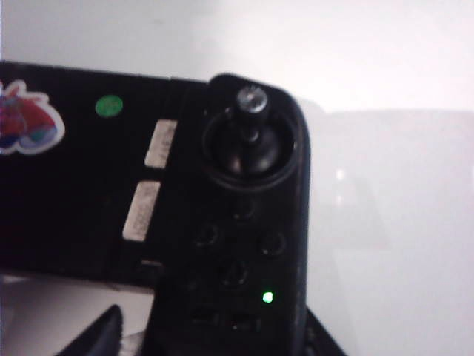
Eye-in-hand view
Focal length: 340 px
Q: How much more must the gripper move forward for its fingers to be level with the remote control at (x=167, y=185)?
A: 2.1 centimetres
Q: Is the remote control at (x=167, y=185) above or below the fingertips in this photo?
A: above
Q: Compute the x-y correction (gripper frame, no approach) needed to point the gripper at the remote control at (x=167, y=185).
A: left by 1.4 centimetres, up by 2.7 centimetres
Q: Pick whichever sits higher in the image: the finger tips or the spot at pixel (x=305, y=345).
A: the finger tips
